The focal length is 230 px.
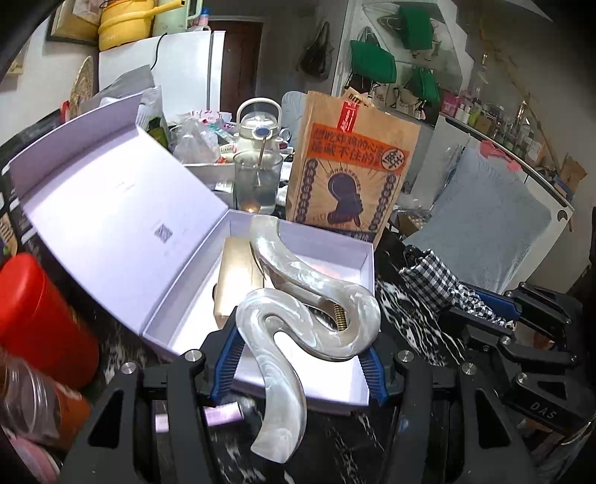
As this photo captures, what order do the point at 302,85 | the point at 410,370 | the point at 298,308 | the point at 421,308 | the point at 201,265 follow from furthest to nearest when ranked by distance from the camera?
the point at 302,85 > the point at 421,308 > the point at 201,265 > the point at 298,308 > the point at 410,370

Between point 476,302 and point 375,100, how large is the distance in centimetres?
212.1

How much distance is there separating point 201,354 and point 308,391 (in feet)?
0.598

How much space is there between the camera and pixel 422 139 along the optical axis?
1.700 m

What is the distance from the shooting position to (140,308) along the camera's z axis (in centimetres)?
18.4

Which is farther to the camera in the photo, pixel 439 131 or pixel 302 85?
pixel 302 85

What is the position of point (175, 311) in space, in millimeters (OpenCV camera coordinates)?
(-141, 69, 232)

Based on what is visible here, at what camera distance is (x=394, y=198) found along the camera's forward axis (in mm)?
308

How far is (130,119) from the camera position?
23.2cm

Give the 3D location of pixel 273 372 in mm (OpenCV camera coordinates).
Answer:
(-9, 47, 80)

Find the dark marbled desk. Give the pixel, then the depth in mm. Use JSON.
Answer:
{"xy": [421, 335], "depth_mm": 278}

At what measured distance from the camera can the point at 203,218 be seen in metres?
0.289

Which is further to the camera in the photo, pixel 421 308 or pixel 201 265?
pixel 421 308

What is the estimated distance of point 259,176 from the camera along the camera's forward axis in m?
0.403

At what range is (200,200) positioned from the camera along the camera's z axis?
0.969ft

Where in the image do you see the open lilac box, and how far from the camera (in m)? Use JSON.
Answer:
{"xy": [358, 395], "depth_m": 0.197}

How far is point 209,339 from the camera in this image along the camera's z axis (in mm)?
87

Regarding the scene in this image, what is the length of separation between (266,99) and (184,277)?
1.210 ft

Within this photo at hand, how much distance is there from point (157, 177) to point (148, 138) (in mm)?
80
